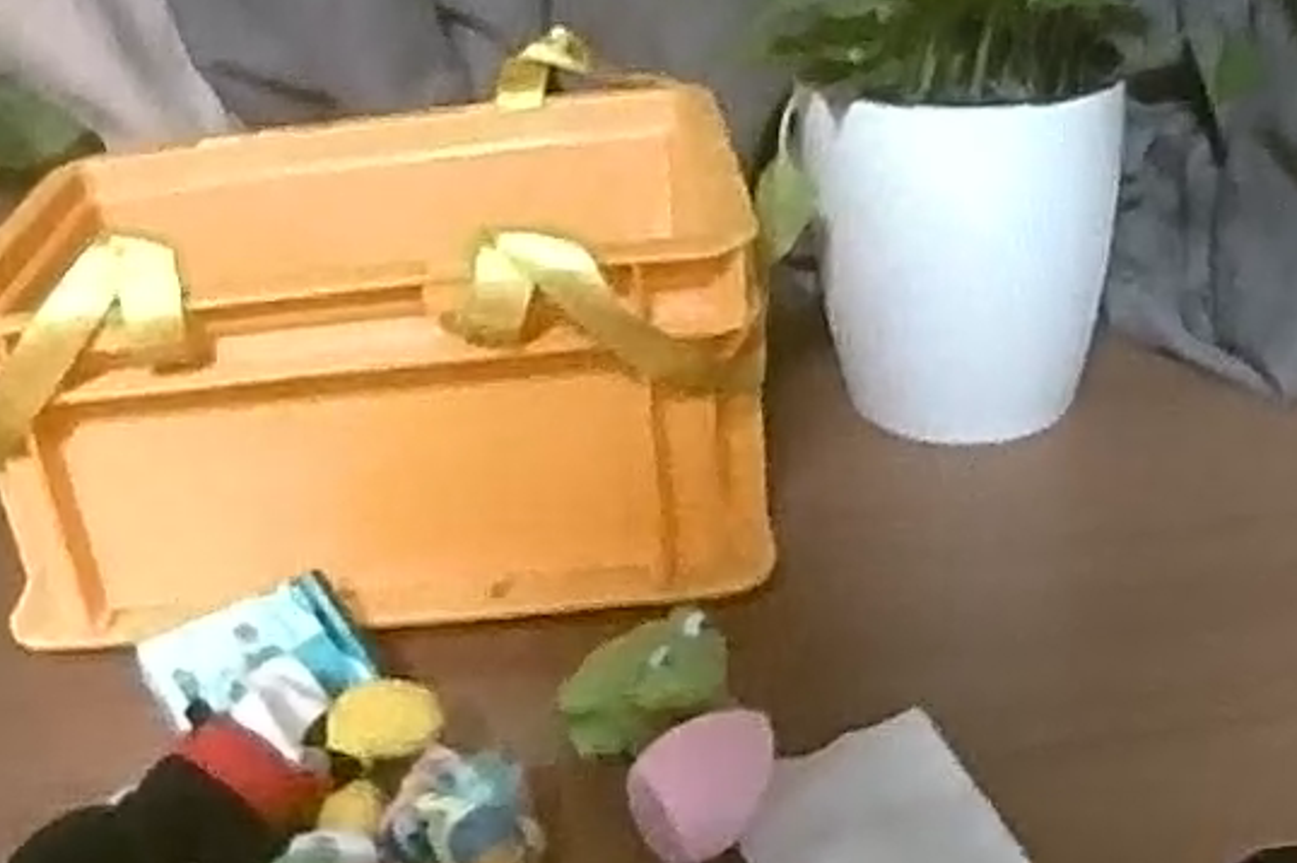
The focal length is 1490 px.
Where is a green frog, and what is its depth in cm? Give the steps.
Location: (644, 683)
Opposite edges: (563, 731), (727, 639)
Size in pixels = sqrt((727 - 563)^2 + (731 - 639)^2) = 188 px
Physical size: about 6.2 cm
Depth = focal length * physical size / size in pixels = 1490 * 6.2 / 188 = 49.1 cm
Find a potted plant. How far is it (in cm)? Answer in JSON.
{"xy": [965, 237], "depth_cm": 56.3}
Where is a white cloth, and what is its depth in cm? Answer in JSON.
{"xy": [893, 815], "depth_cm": 42.3}
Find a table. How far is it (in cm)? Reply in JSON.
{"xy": [1290, 695], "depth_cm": 45.3}
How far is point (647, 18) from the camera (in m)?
0.665
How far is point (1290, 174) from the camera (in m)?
0.613
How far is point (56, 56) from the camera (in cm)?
68.6
